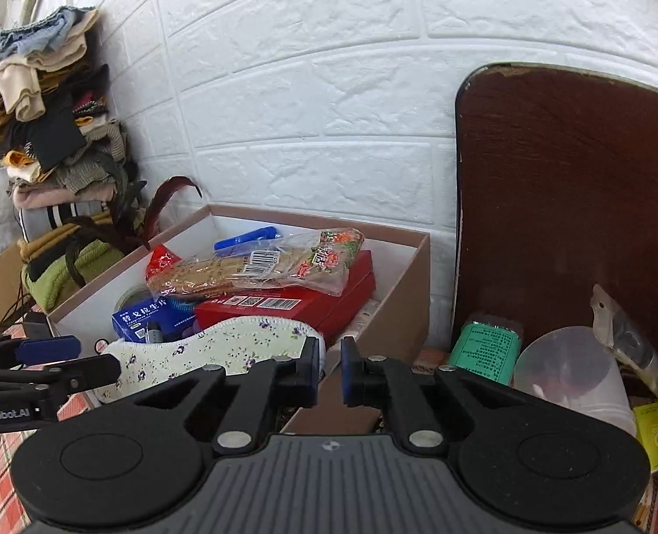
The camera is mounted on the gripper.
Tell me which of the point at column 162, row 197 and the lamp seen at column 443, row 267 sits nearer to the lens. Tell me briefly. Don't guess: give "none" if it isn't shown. none
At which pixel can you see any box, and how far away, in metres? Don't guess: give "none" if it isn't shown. column 406, row 306, 0.240 meters
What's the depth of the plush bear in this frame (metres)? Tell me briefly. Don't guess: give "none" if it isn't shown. none
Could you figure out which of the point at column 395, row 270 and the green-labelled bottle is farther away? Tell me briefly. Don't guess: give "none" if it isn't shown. Probably the point at column 395, row 270.
